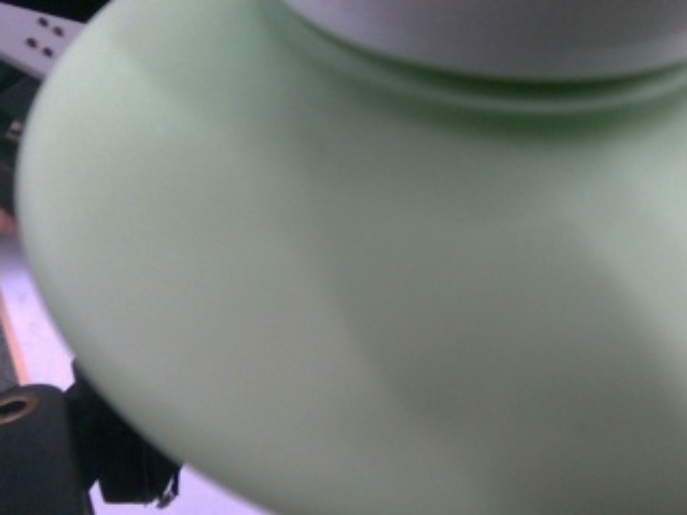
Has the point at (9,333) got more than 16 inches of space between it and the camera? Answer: no
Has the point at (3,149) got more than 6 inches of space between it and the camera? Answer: yes
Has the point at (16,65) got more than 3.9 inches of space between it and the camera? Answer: yes
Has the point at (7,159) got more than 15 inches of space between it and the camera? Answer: no
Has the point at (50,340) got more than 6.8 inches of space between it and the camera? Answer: yes
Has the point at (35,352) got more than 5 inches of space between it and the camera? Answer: yes
